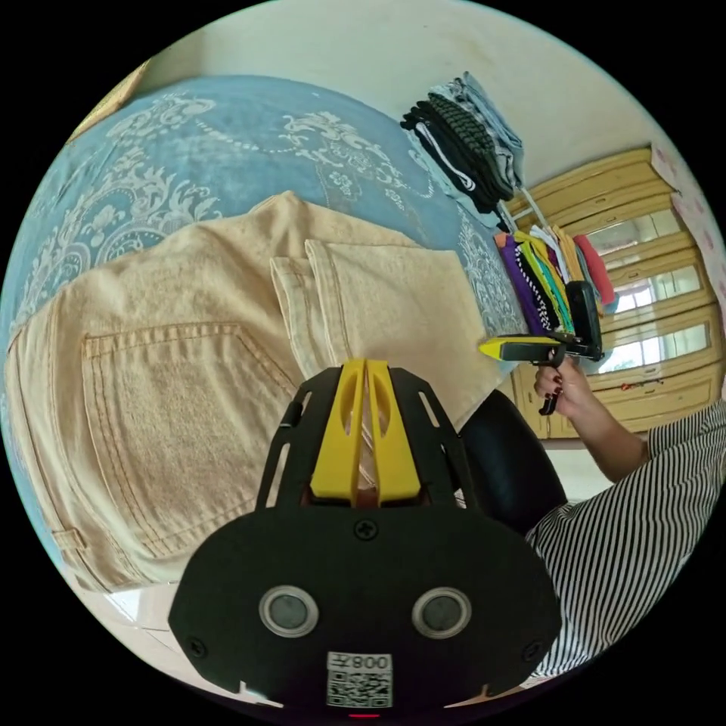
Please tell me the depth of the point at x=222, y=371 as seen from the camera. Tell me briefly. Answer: The distance between the lens and the point at x=222, y=371 is 16.1 centimetres.
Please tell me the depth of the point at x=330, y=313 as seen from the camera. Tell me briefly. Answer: The distance between the lens and the point at x=330, y=313 is 23.7 centimetres.
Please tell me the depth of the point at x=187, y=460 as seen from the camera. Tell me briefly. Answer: The distance between the lens and the point at x=187, y=460 is 12.8 centimetres.
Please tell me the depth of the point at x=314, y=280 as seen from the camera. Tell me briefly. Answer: The distance between the lens and the point at x=314, y=280 is 23.0 centimetres.
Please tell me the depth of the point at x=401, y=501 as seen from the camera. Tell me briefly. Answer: The distance between the lens and the point at x=401, y=501 is 6.2 centimetres.
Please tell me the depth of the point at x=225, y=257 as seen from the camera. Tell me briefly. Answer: The distance between the lens and the point at x=225, y=257 is 16.5 centimetres.
